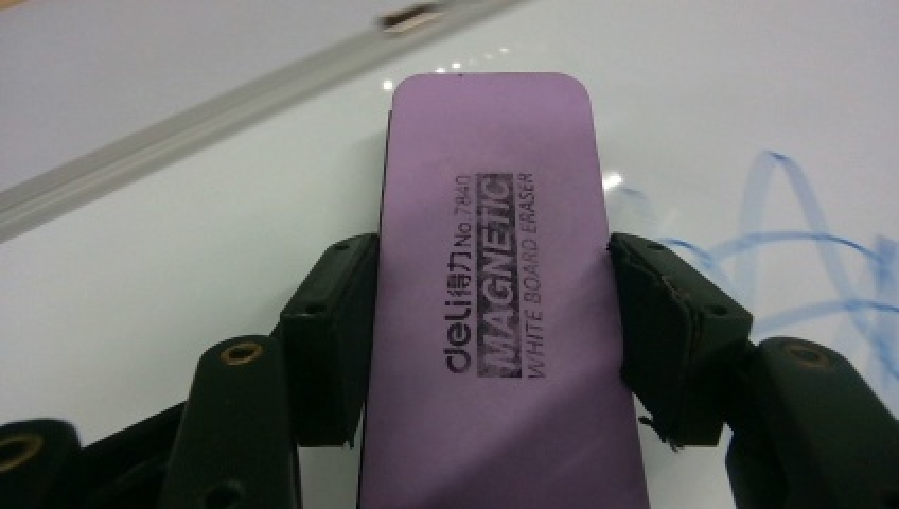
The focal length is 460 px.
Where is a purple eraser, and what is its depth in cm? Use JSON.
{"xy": [501, 423], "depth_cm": 7.8}
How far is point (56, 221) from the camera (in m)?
0.138
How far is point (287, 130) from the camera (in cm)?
14.9
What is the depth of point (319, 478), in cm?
10.6
